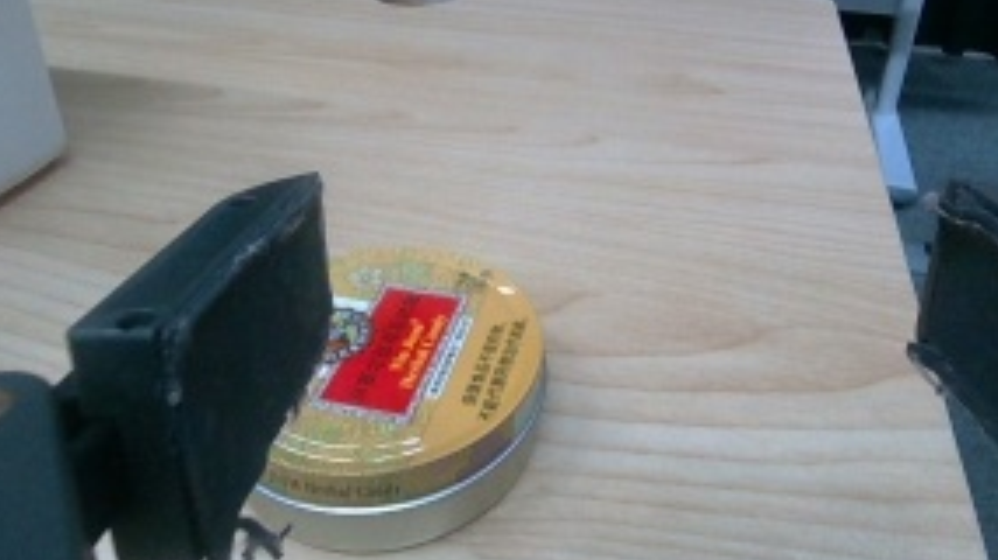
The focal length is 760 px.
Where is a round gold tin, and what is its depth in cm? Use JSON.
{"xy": [397, 456], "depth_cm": 13.9}
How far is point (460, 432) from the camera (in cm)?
14.4
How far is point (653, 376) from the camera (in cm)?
19.0
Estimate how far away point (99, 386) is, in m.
0.06
